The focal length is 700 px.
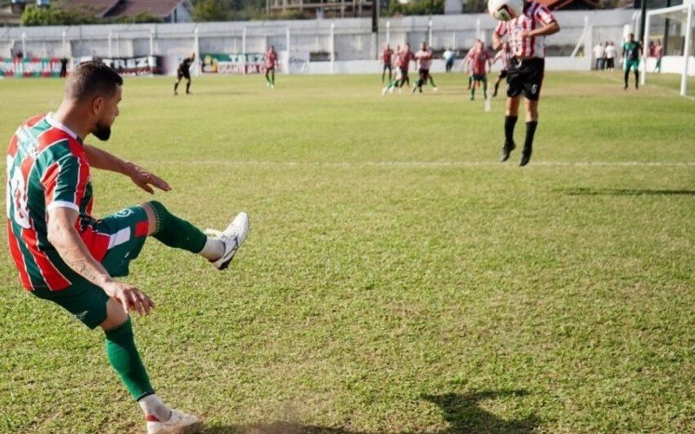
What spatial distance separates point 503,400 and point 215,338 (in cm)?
178

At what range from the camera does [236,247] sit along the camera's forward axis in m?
4.08

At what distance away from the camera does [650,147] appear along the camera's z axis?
40.4ft

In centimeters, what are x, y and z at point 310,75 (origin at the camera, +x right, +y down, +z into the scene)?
(-268, -1024, 5097)

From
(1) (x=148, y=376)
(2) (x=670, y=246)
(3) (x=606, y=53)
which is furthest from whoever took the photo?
(3) (x=606, y=53)

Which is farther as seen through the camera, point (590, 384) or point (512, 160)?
point (512, 160)

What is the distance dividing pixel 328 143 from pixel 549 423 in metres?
10.4

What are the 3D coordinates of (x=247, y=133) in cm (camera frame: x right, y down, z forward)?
(-218, -182, 1528)

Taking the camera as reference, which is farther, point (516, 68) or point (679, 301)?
point (516, 68)

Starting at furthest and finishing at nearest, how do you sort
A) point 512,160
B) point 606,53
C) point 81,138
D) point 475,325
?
point 606,53 > point 512,160 > point 475,325 > point 81,138

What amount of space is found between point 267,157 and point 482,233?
5.80 meters

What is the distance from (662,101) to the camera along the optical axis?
21078mm

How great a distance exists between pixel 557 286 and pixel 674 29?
118ft

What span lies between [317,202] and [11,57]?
2527 inches

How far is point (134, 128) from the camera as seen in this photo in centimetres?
1695

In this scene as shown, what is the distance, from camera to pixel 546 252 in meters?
6.05

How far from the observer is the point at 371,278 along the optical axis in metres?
5.42

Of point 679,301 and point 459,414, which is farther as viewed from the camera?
point 679,301

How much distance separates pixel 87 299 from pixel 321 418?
3.96 feet

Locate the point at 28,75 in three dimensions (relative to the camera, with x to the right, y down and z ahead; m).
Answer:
(-25.64, -11.34, 56.44)

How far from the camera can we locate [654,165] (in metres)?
10.4

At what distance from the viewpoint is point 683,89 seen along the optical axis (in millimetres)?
23109

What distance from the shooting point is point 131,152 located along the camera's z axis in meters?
12.8
